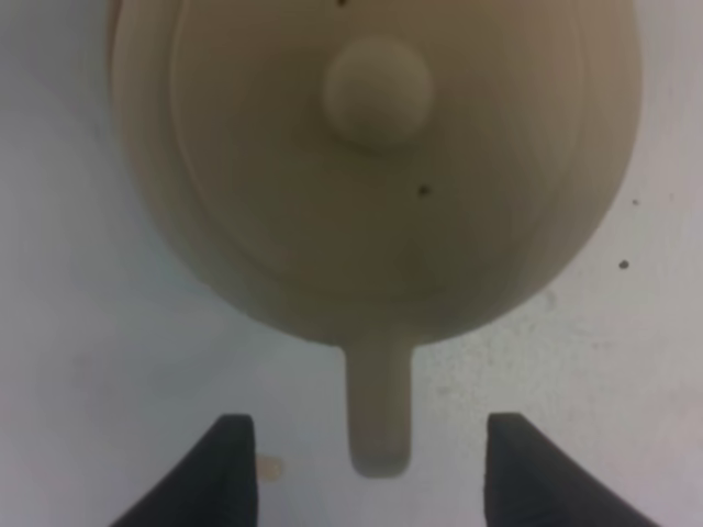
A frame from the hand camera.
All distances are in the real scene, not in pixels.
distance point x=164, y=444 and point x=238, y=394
around 0.026 m
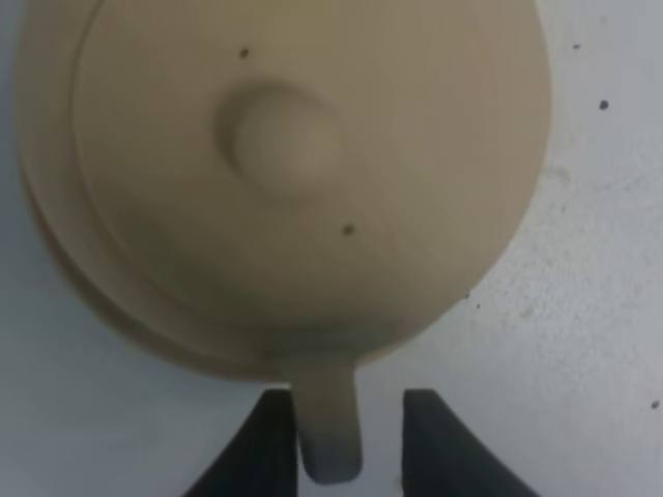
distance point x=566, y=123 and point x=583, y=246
around 0.032 m
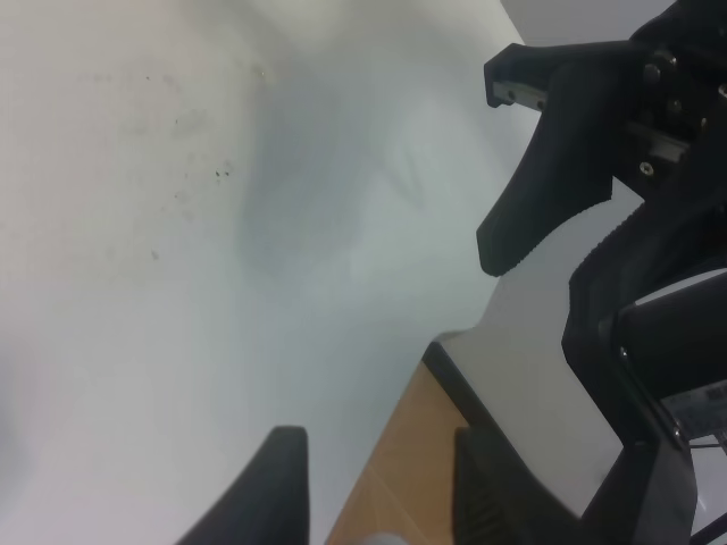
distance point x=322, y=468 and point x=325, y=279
around 0.081 m
